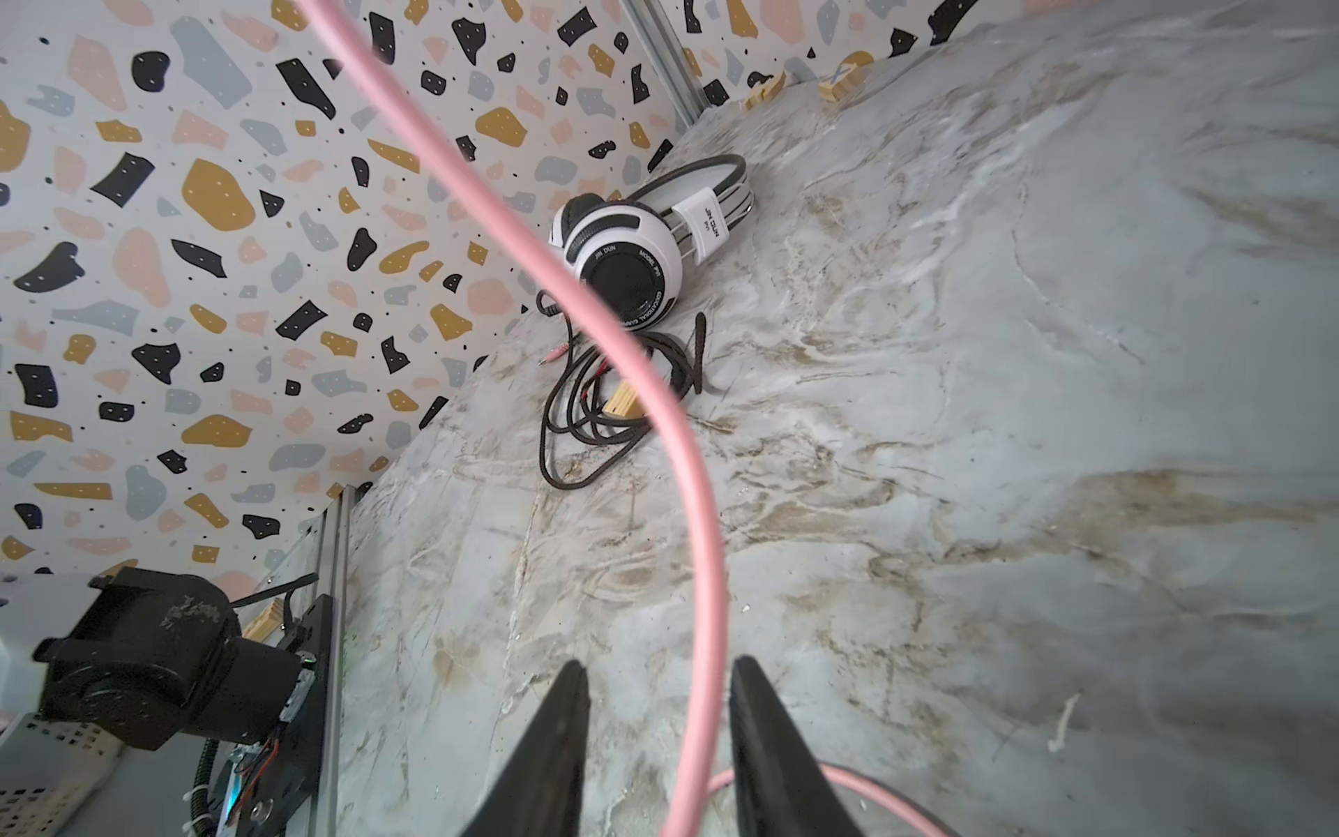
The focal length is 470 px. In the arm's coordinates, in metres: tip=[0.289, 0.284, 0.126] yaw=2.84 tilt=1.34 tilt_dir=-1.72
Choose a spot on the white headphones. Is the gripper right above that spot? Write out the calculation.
White headphones: at (625, 242)
Going straight down, the gripper lands at: (691, 705)
Gap right in the picture ≈ -0.042 m
Gap up in the picture ≈ 0.303 m
Picture right, in the arm's axes = (cos(yaw), sin(yaw)) = (cos(2.84), sin(2.84)) = (-0.955, 0.297)
Picture up, in the arm's axes = (-sin(yaw), cos(yaw)) = (-0.297, -0.955)
Move = gap right × picture right + gap up × picture up = -0.042 × (-0.955, 0.297) + 0.303 × (-0.297, -0.955) = (-0.050, -0.302) m
Target = tip + move = (0.289, 0.284) + (-0.050, -0.302) = (0.239, -0.018) m
Distance to move = √((-0.050)² + (-0.302)²) = 0.306 m
Lined up (within 0.02 m)? 0.306 ≥ 0.02, so no
